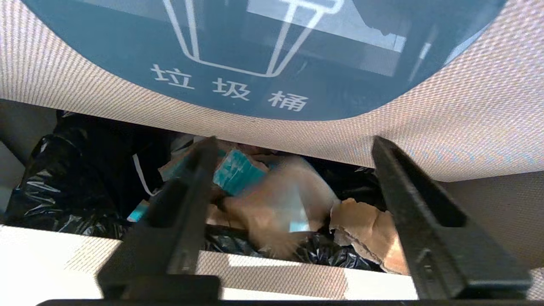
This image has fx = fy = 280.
I want the one farther from the camera, the point at [299, 268] or the point at [505, 262].
Answer: the point at [299, 268]
I want the one farther from the camera, the point at [100, 253] or the point at [63, 134].
Answer: the point at [63, 134]
Give me the depth of the point at [150, 99]. Measure in centimetres.
Answer: about 10.8 cm
Please tell me the depth of the point at [337, 130] as seen from the camera. Measure in centimetres.
Answer: about 12.2 cm
